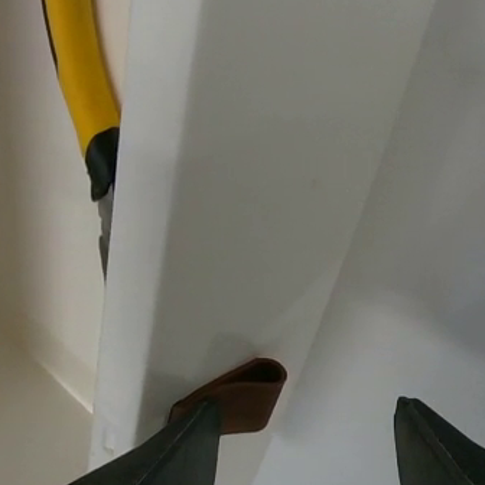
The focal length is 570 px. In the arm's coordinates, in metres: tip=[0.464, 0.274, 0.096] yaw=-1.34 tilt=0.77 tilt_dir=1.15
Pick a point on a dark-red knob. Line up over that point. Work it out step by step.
Dark-red knob: pixel (231, 402)
Spot straight below the gripper: (466, 295)
Error right in the image: about -0.021 m
Error up in the image: about -0.003 m
Image right, in the arm's axes = (cos(yaw), sin(yaw)) = (cos(-1.34), sin(-1.34)) = (0.229, -0.973)
Image up, in the arm's axes = (-sin(yaw), cos(yaw)) = (0.973, 0.229)
Move = error right * image right + error up * image up = -0.021 * (0.229, -0.973) + (-0.003) * (0.973, 0.229) = (-0.008, 0.020) m
Target = tip + move = (0.464, 0.274) + (-0.008, 0.020) = (0.456, 0.294) m
Length of the move = sqrt((-0.008)^2 + 0.020^2) = 0.022 m
Lined up already (within 0.02 m)? 0.022 >= 0.02, so no
